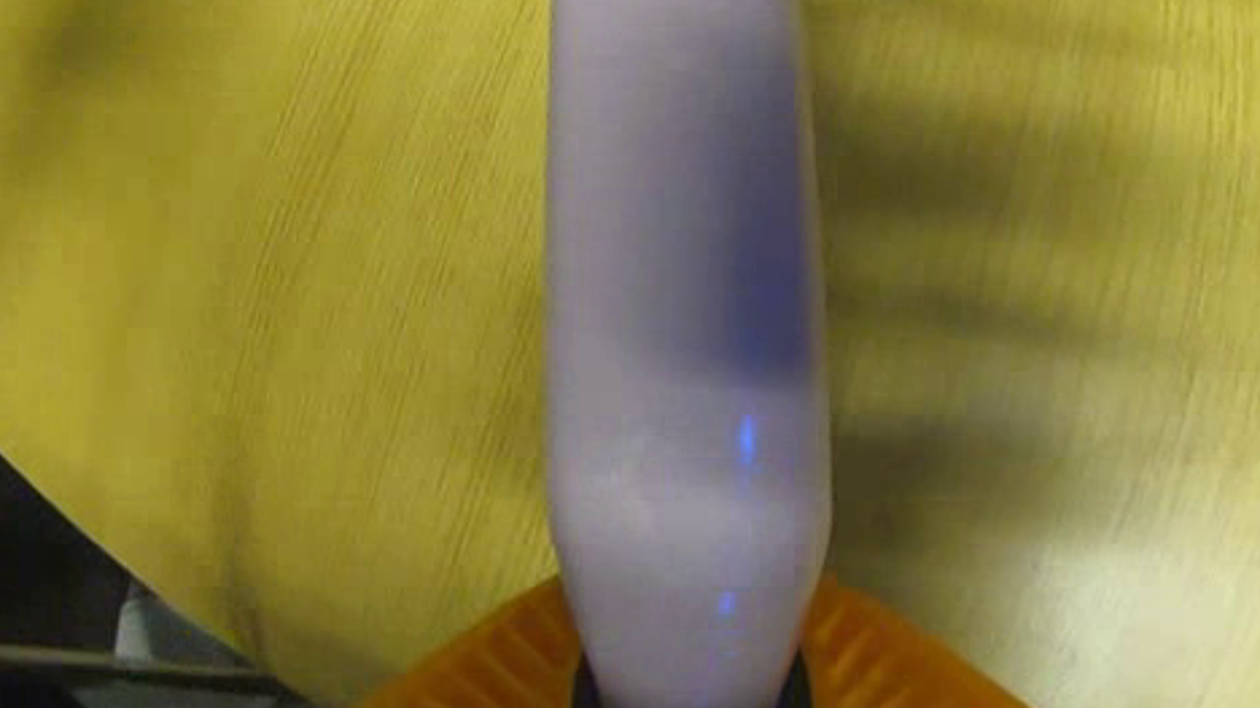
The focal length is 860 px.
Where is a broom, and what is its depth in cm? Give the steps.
Location: (679, 249)
Edges: (547, 499), (830, 492)
Apparent size = √((830 - 547)² + (499 - 492)²) = 283 px
Physical size ≈ 3.2 cm
Distance from the camera = focal length · physical size / apparent size = 860 · 3.2 / 283 = 9.7 cm
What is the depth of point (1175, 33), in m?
0.144
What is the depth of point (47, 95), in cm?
27.1
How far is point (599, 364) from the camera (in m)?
0.094
